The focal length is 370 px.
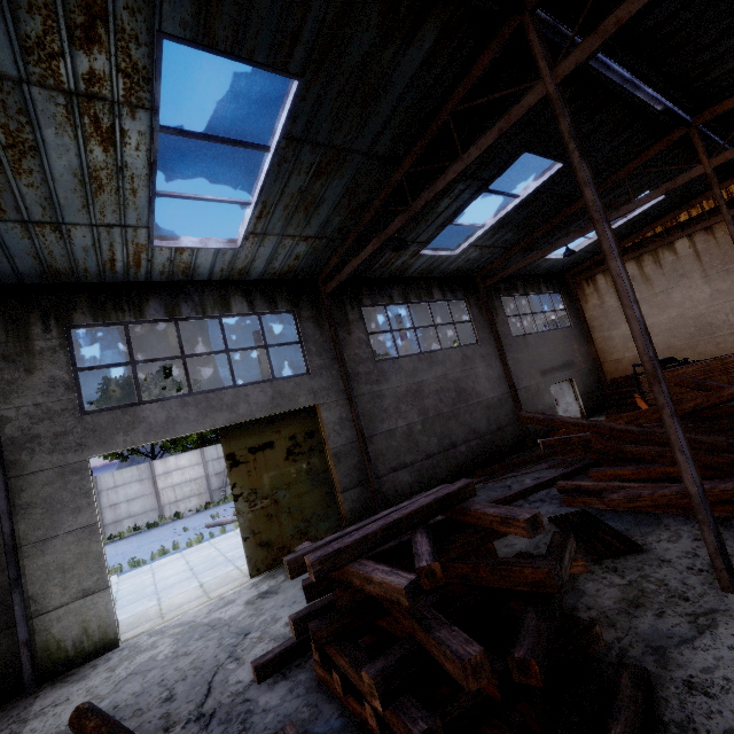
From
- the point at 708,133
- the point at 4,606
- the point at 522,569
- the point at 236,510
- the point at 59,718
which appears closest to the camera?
the point at 522,569

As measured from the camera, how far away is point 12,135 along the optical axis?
5.16 m

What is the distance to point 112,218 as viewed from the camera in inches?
279

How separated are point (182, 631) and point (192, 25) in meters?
10.1

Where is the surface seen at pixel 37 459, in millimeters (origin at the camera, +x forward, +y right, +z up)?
(7453, -6696, -1875)

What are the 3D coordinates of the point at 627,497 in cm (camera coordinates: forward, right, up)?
(724, 515, -257)

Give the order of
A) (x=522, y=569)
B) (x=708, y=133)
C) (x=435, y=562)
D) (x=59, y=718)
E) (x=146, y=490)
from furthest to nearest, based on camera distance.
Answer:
1. (x=146, y=490)
2. (x=708, y=133)
3. (x=59, y=718)
4. (x=522, y=569)
5. (x=435, y=562)

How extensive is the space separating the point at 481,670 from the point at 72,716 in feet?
19.7

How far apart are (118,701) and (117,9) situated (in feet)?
31.1

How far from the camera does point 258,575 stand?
929 cm

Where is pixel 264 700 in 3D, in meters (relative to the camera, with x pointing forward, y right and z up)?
(4.88, -1.36, -4.43)

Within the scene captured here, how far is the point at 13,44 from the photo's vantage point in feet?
13.9

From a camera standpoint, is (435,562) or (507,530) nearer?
(435,562)

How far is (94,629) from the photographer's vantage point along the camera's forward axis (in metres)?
7.32

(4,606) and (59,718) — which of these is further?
(4,606)

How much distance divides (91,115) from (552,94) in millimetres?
6648

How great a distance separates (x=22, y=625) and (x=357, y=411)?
8287 millimetres

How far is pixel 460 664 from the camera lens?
9.64 ft

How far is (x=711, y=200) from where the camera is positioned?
52.0 ft

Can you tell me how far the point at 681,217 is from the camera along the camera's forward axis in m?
16.7

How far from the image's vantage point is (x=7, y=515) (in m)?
6.87

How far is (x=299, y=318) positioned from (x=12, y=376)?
6.69 metres

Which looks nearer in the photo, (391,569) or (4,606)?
(391,569)
